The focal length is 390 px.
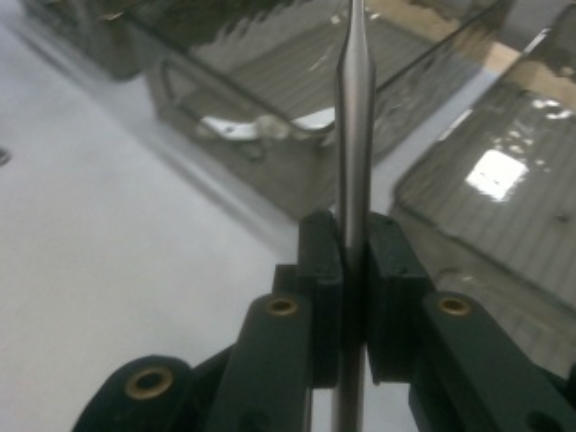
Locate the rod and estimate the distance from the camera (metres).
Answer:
(353, 117), 0.081 metres

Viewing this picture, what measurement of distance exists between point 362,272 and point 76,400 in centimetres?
16.4

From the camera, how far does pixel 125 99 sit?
303 millimetres

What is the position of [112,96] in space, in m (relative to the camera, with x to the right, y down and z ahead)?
(-0.133, -0.091, 0.304)

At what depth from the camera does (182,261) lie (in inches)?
8.78

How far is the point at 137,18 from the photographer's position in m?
0.226

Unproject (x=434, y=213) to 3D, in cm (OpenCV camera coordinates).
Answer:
(9.5, -0.2, 24.7)

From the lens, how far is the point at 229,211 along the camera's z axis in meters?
0.245

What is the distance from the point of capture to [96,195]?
0.248 metres

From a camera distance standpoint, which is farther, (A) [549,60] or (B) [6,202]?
(A) [549,60]

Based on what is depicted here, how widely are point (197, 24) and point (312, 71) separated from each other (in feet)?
0.332

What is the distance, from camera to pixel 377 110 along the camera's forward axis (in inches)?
8.32

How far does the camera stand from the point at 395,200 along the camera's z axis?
159mm

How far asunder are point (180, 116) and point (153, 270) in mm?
103

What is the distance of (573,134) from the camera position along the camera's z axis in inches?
11.83

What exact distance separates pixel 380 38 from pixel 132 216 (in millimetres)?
280

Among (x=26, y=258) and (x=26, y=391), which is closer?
(x=26, y=391)

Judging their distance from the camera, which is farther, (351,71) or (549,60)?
(549,60)
